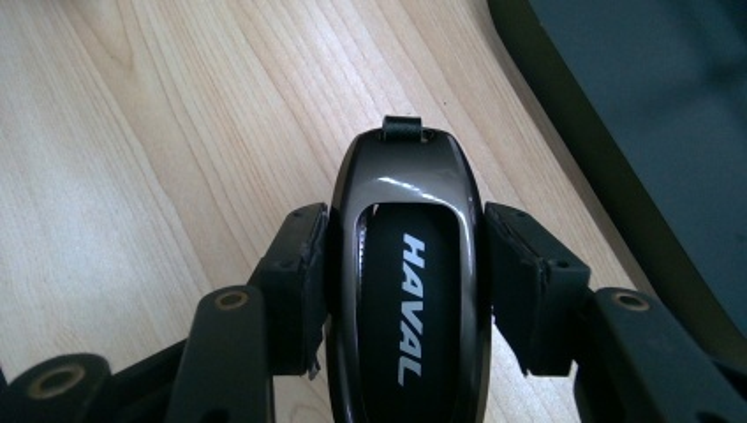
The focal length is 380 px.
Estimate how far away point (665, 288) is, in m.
0.171
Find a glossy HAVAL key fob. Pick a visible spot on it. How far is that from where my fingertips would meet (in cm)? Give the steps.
Where the fingertips would meet: at (402, 240), depth: about 11.2 cm
Glossy HAVAL key fob: at (407, 328), depth: about 8.7 cm
Ahead = object depth - fingertip depth = 8.7 - 11.2 = -2.5 cm
Right of the fingertips: about -0.1 cm
Down from the fingertips: about 1.8 cm
Total distance = sqrt(ahead^2 + right^2 + down^2) = sqrt((-2.5)^2 + (-0.1)^2 + 1.8^2) = 3.1 cm
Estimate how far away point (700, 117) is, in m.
0.191
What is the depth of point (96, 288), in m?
0.163
